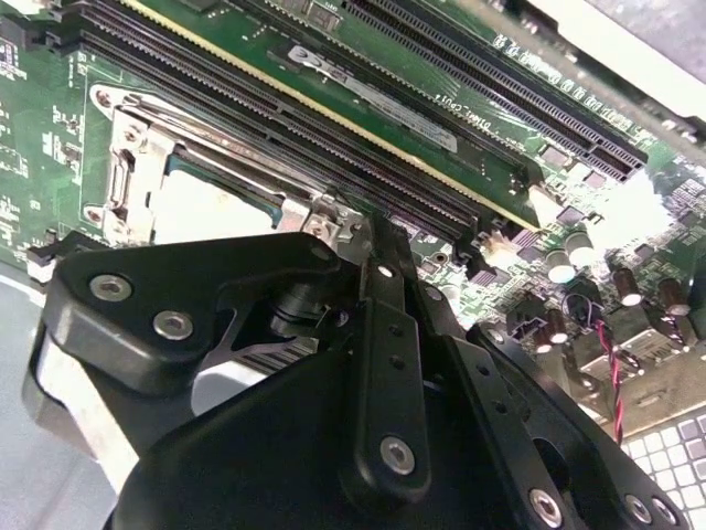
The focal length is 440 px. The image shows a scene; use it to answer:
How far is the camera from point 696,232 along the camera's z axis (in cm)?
13.8

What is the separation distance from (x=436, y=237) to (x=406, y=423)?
9.3 centimetres

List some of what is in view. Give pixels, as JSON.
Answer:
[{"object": "thin red wire", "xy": [612, 368]}]

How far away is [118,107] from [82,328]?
10.2 cm

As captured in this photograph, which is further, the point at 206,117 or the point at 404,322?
the point at 206,117

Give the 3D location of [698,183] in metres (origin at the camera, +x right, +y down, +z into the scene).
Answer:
(0.103, -0.023, 0.127)

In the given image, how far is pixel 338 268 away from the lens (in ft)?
0.379

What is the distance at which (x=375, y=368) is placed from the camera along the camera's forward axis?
7.7 cm

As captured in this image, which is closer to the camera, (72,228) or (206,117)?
(206,117)

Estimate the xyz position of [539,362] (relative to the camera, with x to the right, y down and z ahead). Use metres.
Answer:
(0.080, 0.042, 0.184)

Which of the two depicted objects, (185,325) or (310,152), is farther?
(310,152)

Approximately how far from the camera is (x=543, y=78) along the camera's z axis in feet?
0.377

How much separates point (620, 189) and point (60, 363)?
15.0 centimetres

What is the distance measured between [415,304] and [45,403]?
8.3 centimetres

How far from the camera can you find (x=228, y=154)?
0.145 m

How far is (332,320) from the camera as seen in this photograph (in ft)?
0.369

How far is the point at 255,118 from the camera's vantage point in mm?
136

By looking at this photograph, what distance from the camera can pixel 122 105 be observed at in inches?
5.54
